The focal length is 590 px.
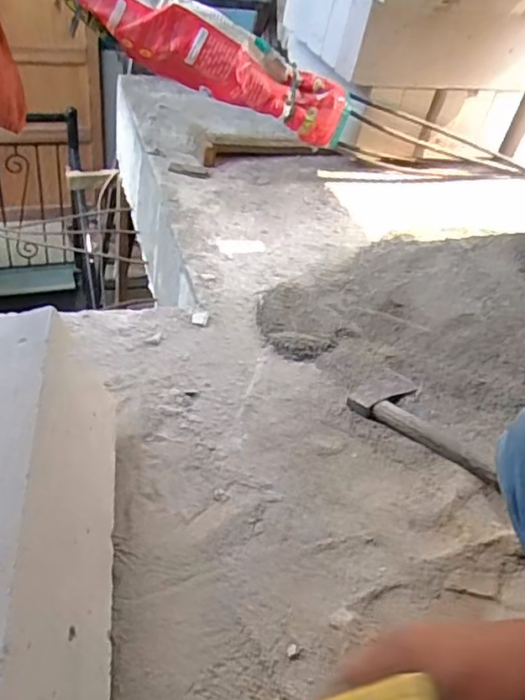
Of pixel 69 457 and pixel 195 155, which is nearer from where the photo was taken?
pixel 69 457

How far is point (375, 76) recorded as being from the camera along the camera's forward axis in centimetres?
150.0

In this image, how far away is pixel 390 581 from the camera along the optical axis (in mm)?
745

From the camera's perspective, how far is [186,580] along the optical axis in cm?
71.3

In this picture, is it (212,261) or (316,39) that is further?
(316,39)

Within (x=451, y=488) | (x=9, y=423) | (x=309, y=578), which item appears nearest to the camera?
(x=9, y=423)

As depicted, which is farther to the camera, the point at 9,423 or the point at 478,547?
the point at 478,547

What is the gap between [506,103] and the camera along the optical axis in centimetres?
166.0

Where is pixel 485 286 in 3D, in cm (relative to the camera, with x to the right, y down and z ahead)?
(40.2, -11.4, 108.7)

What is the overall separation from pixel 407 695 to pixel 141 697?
389mm

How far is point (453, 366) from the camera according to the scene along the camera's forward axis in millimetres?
1005

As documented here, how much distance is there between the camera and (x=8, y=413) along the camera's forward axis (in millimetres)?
583

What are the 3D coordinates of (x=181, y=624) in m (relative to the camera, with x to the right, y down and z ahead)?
(-0.092, 0.314, 0.671)

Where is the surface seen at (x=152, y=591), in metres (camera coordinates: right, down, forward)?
(-0.131, 0.286, 0.694)

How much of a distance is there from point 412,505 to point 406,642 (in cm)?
50.1

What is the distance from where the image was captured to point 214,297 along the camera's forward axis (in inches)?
45.05

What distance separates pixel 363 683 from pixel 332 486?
513mm

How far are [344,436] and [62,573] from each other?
49.6 cm

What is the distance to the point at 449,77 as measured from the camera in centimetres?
151.9

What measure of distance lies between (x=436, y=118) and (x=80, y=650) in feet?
5.038

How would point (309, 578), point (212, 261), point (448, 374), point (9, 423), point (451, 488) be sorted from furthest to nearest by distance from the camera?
point (212, 261) → point (448, 374) → point (451, 488) → point (309, 578) → point (9, 423)

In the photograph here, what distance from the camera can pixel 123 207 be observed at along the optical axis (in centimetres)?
192.8

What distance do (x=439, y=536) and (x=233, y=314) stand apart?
0.535 m
